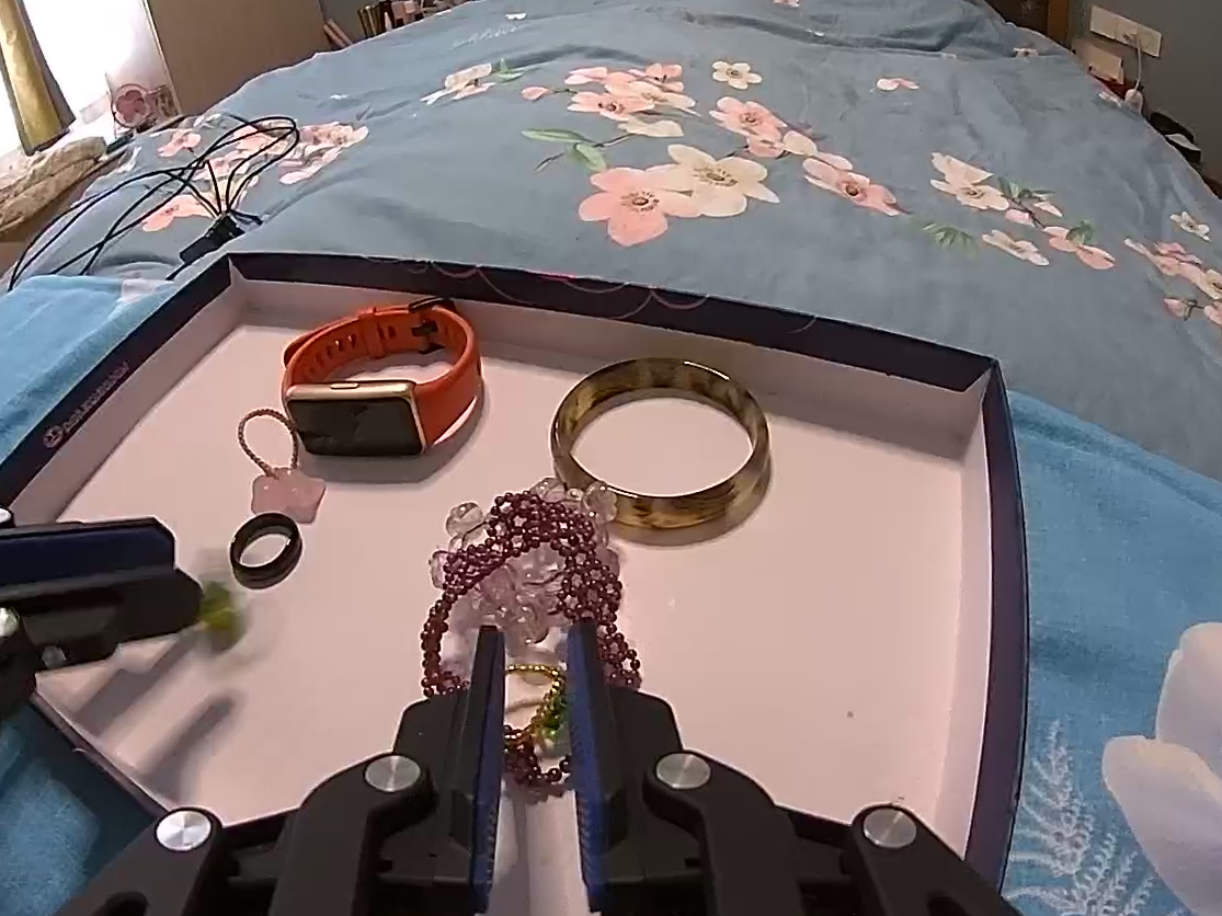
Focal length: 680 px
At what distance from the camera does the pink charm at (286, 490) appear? 19.2 cm
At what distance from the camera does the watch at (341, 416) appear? 19.3 cm
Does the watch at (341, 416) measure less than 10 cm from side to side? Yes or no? yes
